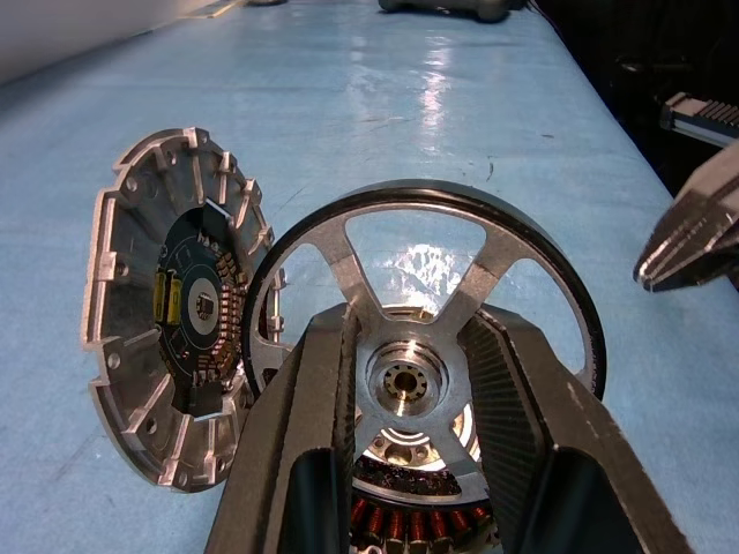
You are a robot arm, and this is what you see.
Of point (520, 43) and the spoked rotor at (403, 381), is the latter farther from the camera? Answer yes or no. No.
